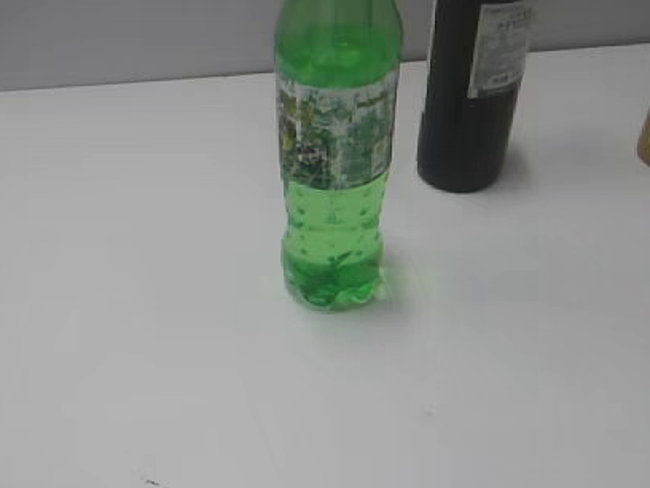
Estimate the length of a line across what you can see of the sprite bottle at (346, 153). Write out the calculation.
Actual span ≈ 5.7 cm
Edges: (279, 153), (391, 153)
Span in the image = 391 − 279 = 112 px
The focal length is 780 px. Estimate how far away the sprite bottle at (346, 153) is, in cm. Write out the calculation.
Depth = focal length × actual span ÷ span in the image = 780 × 5.7 ÷ 112 = 39.7 cm
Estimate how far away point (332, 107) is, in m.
0.369
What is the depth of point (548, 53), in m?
0.673
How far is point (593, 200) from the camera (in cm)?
54.3
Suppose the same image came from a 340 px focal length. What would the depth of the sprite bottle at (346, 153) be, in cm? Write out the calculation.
Depth = focal length × actual span ÷ span in the image = 340 × 5.7 ÷ 112 = 17.3 cm
